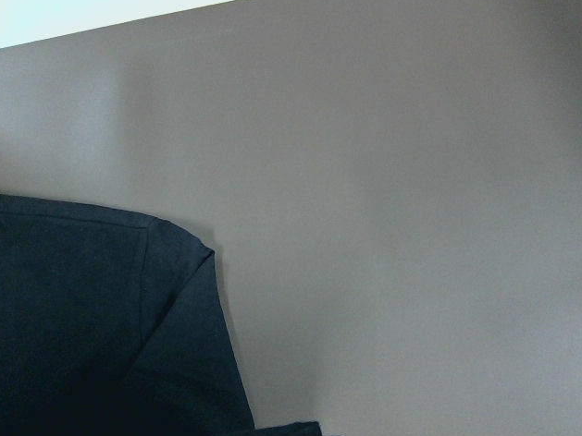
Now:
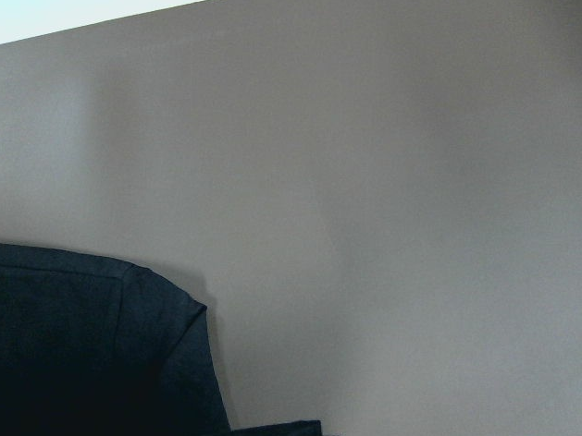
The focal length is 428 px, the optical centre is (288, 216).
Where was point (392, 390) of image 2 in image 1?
[368, 323]
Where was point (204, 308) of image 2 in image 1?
[213, 252]
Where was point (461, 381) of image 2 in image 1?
[426, 318]
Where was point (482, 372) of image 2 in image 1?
[445, 311]
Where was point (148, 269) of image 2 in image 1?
[168, 221]
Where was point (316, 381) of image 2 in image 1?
[304, 313]
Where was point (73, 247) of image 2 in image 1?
[107, 203]
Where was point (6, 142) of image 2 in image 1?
[54, 119]
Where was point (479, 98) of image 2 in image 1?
[453, 83]
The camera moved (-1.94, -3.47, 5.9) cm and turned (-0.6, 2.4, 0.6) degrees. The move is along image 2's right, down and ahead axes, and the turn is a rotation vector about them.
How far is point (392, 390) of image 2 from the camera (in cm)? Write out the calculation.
Same point in image 1: (368, 323)
Lens distortion: small
With the camera's turn undone = (368, 323) rotated by (0.6, -2.4, -0.6) degrees = (350, 317)
Parallax in y = 317 - 390 = -73 px
Pixels from centre = 317 - 216 = 101 px
Depth = (focal length × move down - pixels from centre × move ahead) / parallax = (428 × (-3.47) - 101 × 5.9) / (-73) = (-1485.16 - 595.9) / (-73) = -2081.06 / (-73) = 28.5 cm
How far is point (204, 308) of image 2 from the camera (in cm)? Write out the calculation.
Same point in image 1: (213, 252)
Lens distortion: small
With the camera's turn undone = (213, 252) rotated by (0.6, -2.4, -0.6) degrees = (195, 249)
Parallax in y = 249 - 308 = -59 px
Pixels from centre = 249 - 216 = 33 px
Depth = (focal length × move down - pixels from centre × move ahead) / parallax = (428 × (-3.47) - 33 × 5.9) / (-59) = (-1485.16 - 194.7) / (-59) = -1679.86 / (-59) = 28.5 cm
